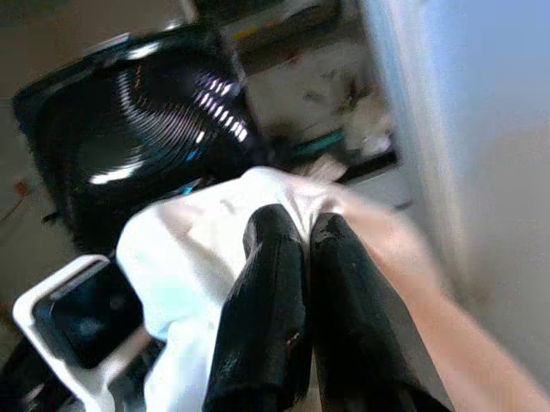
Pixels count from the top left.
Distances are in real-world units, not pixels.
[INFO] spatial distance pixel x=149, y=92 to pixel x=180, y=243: 27.2 inches
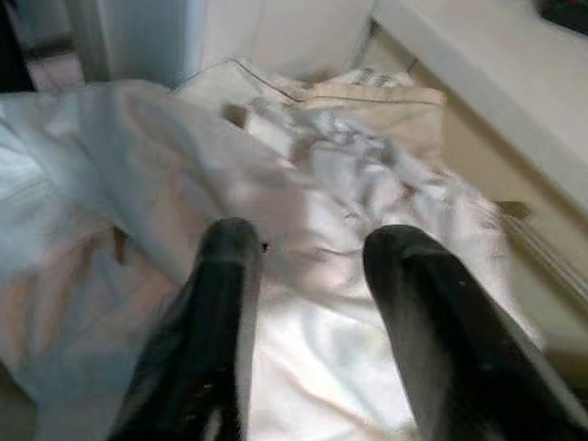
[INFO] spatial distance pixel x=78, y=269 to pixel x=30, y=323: 1.1 inches
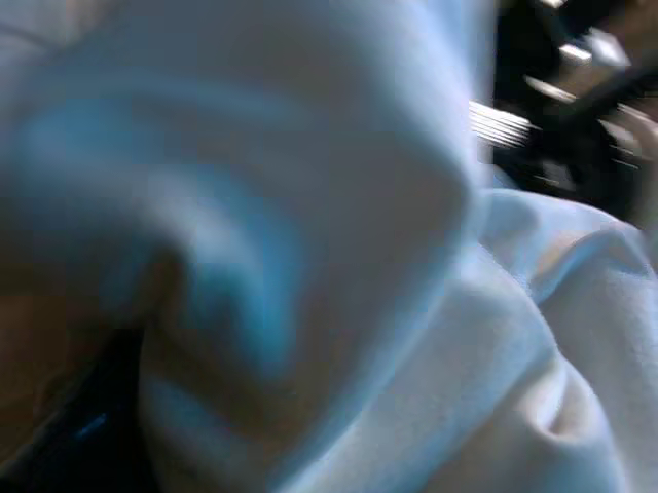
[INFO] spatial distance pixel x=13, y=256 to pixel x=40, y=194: 0.4 inches
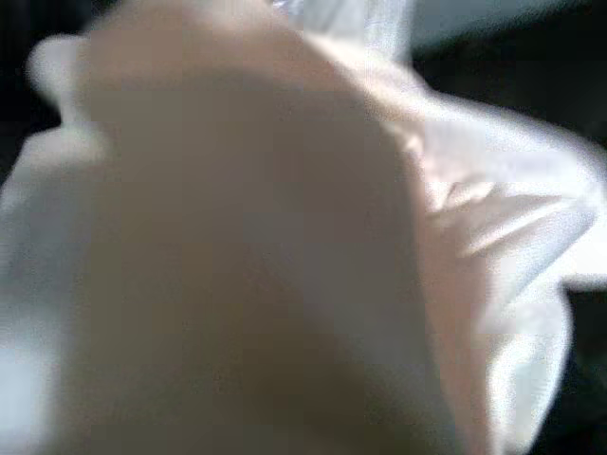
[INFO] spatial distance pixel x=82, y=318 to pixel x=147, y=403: 1.1 inches
